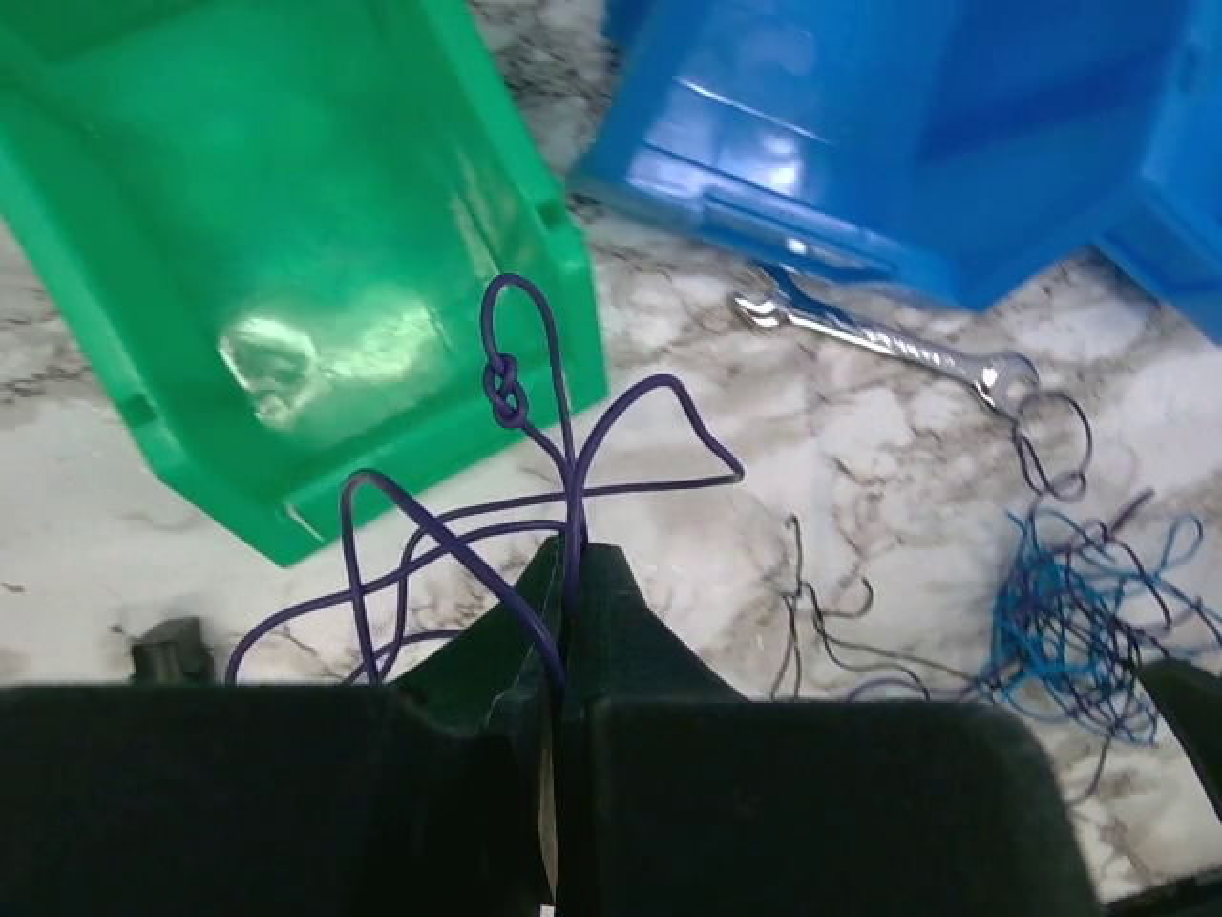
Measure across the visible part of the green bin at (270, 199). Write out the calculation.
Physical size ≈ 11.8 cm
Edge pixels: (68, 323), (505, 90)
Size in the image = √((505 − 68)² + (323 − 90)²) = 495 px
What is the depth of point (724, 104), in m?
0.28
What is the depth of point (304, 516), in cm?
22.3
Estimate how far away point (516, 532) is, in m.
0.28
